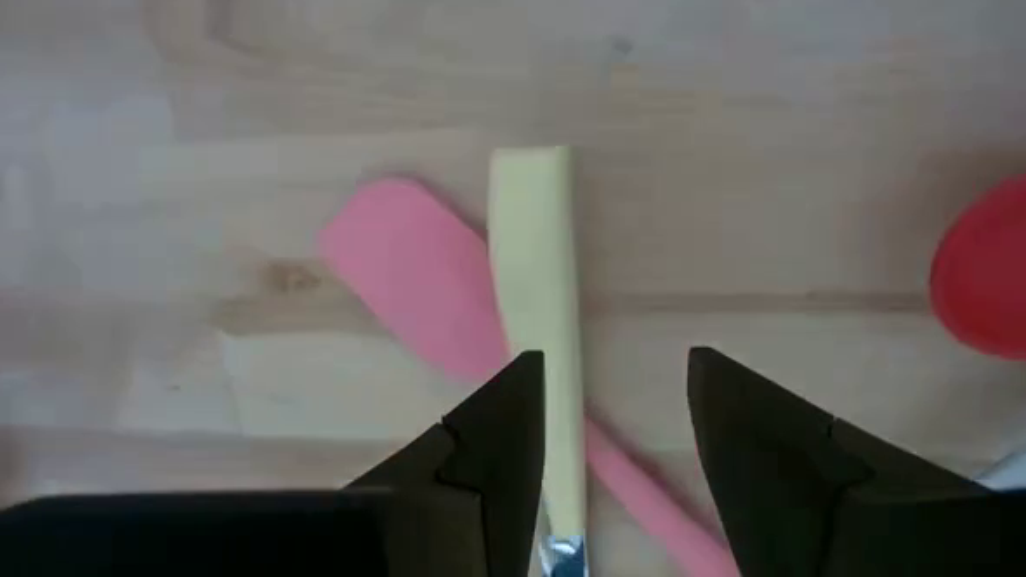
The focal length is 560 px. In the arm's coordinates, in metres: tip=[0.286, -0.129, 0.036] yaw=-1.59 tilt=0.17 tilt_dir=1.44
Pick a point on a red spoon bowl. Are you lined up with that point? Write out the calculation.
Red spoon bowl: pixel (1025, 256)
Spot straight below the gripper: (625, 293)
Offset right in the picture ≈ 0.077 m
Offset up in the picture ≈ 0.021 m
Picture right, in the arm's axes = (cos(yaw), sin(yaw)) = (cos(-1.59), sin(-1.59)) = (-0.019, -1.000)
Picture up, in the arm's axes = (-sin(yaw), cos(yaw)) = (1.000, -0.019)
Move = offset right * picture right + offset up * picture up = 0.077 * (-0.019, -1.000) + 0.021 * (1.000, -0.019) = (0.020, -0.077) m
Target = tip + move = (0.286, -0.129) + (0.020, -0.077) = (0.306, -0.206) m
Length of the move = sqrt(0.020^2 + (-0.077)^2) = 0.080 m
Lined up (within 0.02 m)? 0.080 >= 0.02, so no
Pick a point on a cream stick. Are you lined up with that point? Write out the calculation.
Cream stick: pixel (532, 265)
Spot straight below the gripper: (625, 293)
Offset right in the picture ≈ -0.021 m
Offset up in the picture ≈ 0.011 m
Picture right, in the arm's axes = (cos(yaw), sin(yaw)) = (cos(-1.59), sin(-1.59)) = (-0.019, -1.000)
Picture up, in the arm's axes = (-sin(yaw), cos(yaw)) = (1.000, -0.019)
Move = offset right * picture right + offset up * picture up = -0.021 * (-0.019, -1.000) + 0.011 * (1.000, -0.019) = (0.011, 0.021) m
Target = tip + move = (0.286, -0.129) + (0.011, 0.021) = (0.297, -0.108) m
Length of the move = sqrt(0.011^2 + 0.021^2) = 0.024 m
Lined up (within 0.02 m)? 0.024 >= 0.02, so no
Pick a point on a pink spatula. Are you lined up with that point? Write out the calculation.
Pink spatula: pixel (417, 282)
Spot straight below the gripper: (625, 293)
Offset right in the picture ≈ -0.055 m
Offset up in the picture ≈ 0.001 m
Picture right, in the arm's axes = (cos(yaw), sin(yaw)) = (cos(-1.59), sin(-1.59)) = (-0.019, -1.000)
Picture up, in the arm's axes = (-sin(yaw), cos(yaw)) = (1.000, -0.019)
Move = offset right * picture right + offset up * picture up = -0.055 * (-0.019, -1.000) + 0.001 * (1.000, -0.019) = (0.002, 0.055) m
Target = tip + move = (0.286, -0.129) + (0.002, 0.055) = (0.288, -0.074) m
Length of the move = sqrt(0.002^2 + 0.055^2) = 0.055 m
Lined up (within 0.02 m)? 0.055 >= 0.02, so no
